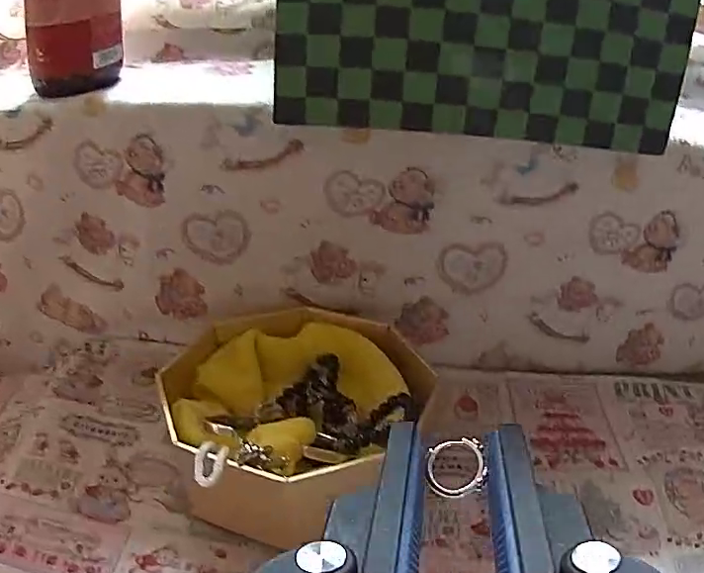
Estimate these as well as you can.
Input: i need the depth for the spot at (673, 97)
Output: 9.0 in from the camera.
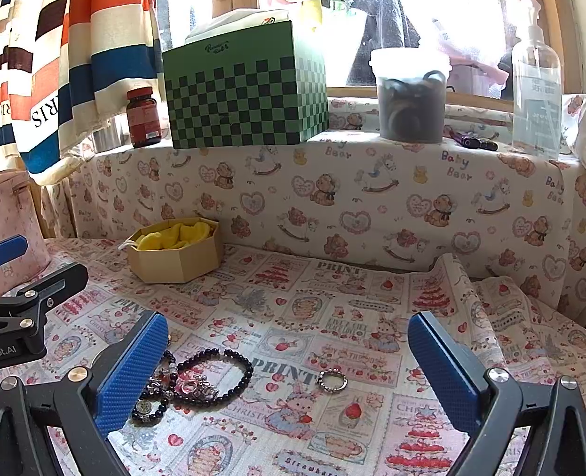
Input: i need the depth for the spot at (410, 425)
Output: 5.8 in from the camera.
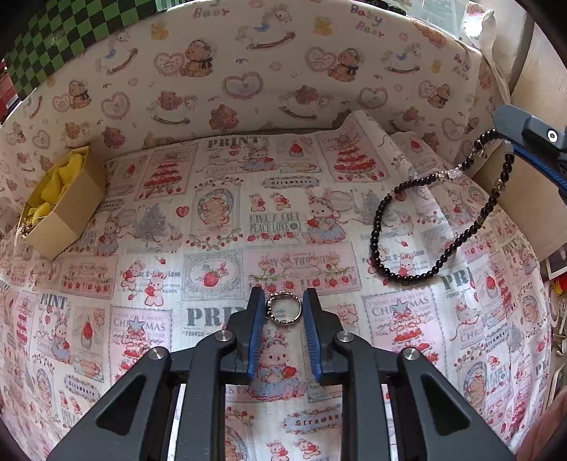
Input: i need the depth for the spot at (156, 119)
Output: 7.0 in from the camera.
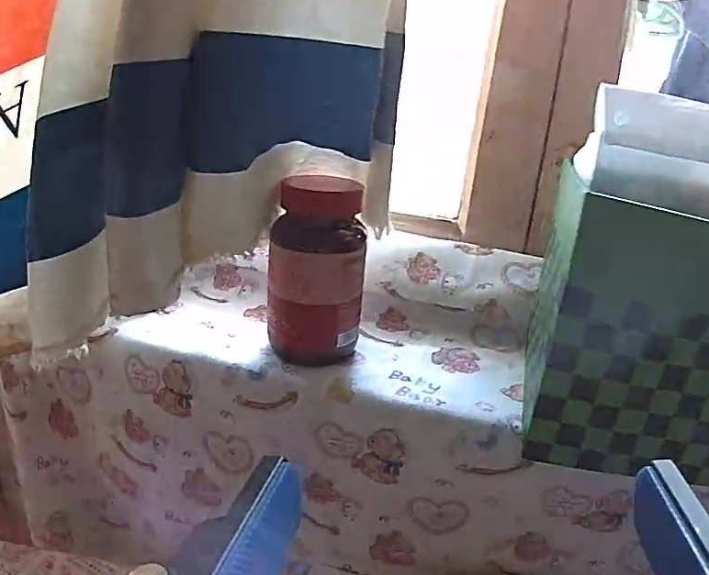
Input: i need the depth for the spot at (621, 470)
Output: 9.6 in from the camera.
